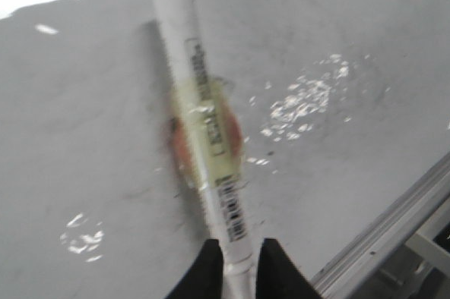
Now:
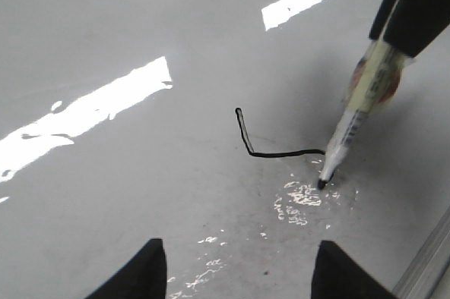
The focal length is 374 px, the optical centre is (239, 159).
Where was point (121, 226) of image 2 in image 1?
[110, 57]
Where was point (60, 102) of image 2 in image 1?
out of view
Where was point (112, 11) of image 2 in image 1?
out of view
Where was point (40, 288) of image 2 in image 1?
[0, 105]
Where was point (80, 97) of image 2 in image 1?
out of view
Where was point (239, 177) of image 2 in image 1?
[261, 39]
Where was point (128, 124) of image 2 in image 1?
out of view
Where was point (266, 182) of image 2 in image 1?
[290, 54]
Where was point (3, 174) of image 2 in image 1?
out of view
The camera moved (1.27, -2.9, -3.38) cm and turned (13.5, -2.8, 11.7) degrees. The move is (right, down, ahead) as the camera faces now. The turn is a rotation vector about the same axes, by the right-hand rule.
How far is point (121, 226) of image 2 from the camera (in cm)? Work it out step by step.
Same point in image 1: (110, 57)
Lens distortion: small
With the camera's turn undone = (110, 57) rotated by (-13.5, 2.8, -11.7) degrees = (125, 173)
Shift in y = 173 − 226 = -53 px
Pixels from centre = 173 − 159 = 14 px
Depth = (focal length × move down − pixels from centre × move ahead) ÷ shift = (374 × (-2.9) − 14 × (-3.38)) ÷ (-53) = (-1084.6 − (-47.32)) ÷ (-53) = -1037.28 ÷ (-53) = 19.6 cm
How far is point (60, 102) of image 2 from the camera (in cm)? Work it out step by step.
Same point in image 1: out of view, so can't triangulate
Depth ≈ 21.5 cm
